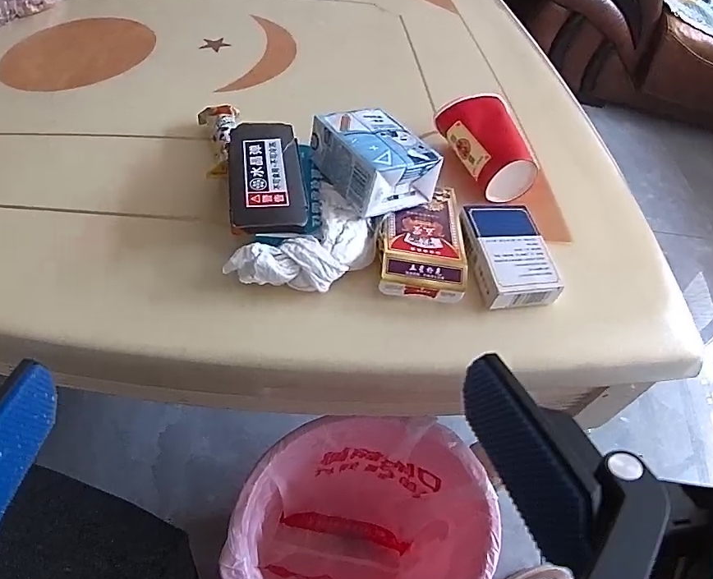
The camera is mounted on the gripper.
The distance from the camera to the paper cup located at (489, 147) is 0.398 m.
Behind the table located at (98, 268), at a greater camera distance, sits the bin liner located at (360, 540), by 0.334 m.
The z-distance from the camera to pixel (210, 154) is 0.413 m.
distance from the table located at (98, 268) to the paper cup located at (489, 147) is roughly 0.320 m
The z-distance from the camera to pixel (437, 260) is 0.343 m.
The distance separating pixel (393, 135) and pixel (144, 5) is roughly 0.488 m.
Comparing how far pixel (144, 370) and pixel (393, 135) are from the camera, the farther is pixel (393, 135).
The nearer to the camera, of pixel (144, 5) and pixel (115, 316), is pixel (115, 316).
